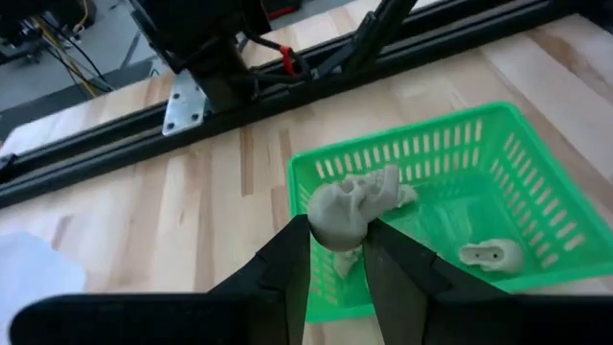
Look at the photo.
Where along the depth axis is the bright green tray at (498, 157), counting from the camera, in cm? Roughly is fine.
21 cm
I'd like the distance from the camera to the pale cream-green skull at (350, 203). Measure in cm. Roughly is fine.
9 cm
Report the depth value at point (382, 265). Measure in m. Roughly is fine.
0.08 m
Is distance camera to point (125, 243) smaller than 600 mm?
yes
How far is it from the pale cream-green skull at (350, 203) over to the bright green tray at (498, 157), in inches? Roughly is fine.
7 in
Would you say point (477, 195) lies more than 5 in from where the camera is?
yes
